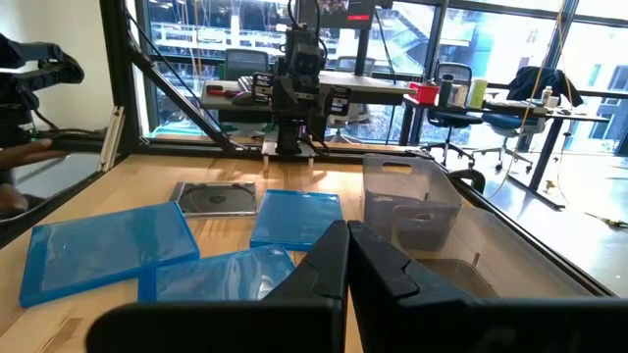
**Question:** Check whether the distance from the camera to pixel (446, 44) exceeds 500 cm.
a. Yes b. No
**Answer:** b

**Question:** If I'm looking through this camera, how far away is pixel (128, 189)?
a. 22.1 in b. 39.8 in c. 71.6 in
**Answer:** a

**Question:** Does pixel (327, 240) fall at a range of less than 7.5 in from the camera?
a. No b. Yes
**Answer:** b

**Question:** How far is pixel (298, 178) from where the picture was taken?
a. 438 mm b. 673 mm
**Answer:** b

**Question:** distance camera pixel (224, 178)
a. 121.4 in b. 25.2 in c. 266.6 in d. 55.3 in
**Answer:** b

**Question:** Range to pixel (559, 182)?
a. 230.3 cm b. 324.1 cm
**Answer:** b

